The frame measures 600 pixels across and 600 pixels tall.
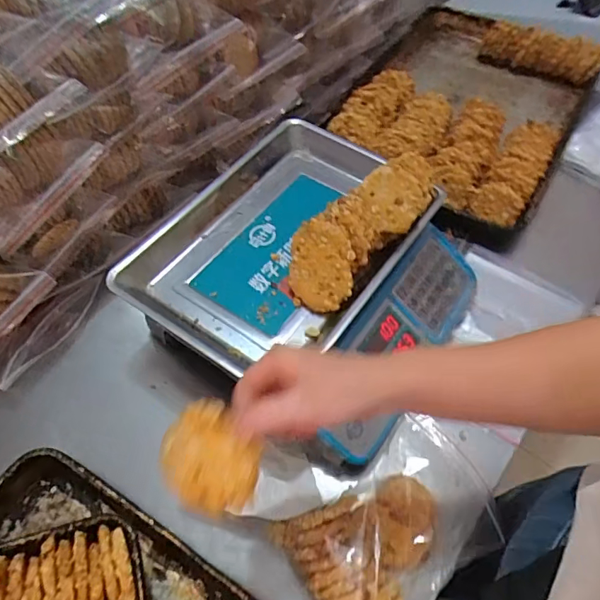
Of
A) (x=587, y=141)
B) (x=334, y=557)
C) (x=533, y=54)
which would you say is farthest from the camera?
(x=533, y=54)

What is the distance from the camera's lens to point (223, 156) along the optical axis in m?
0.789

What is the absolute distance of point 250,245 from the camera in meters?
0.607

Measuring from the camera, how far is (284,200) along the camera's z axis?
0.643 m

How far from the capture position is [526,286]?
689 mm

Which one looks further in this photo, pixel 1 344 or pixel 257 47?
pixel 257 47

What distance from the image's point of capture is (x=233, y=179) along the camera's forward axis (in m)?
0.646

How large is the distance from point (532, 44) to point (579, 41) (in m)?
0.096

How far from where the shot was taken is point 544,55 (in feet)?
3.090

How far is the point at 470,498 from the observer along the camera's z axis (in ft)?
1.752

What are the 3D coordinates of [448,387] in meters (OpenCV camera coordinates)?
(0.115, 0.067, 0.355)

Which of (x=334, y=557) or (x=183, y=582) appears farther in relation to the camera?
(x=183, y=582)

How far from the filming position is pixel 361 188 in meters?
0.551

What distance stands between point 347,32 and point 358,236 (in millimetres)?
494

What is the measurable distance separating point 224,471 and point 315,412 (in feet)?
0.262

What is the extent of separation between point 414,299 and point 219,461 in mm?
361

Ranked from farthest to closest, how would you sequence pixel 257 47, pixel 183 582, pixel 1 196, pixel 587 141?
pixel 587 141
pixel 257 47
pixel 1 196
pixel 183 582

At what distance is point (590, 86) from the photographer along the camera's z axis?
930mm

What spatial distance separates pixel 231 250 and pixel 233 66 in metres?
0.306

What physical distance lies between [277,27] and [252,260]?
405mm

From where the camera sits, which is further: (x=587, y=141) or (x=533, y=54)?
(x=533, y=54)

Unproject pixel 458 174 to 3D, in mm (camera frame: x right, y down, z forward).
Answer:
(255, -202, 749)

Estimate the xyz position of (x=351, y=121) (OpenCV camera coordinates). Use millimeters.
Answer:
(89, -309, 812)
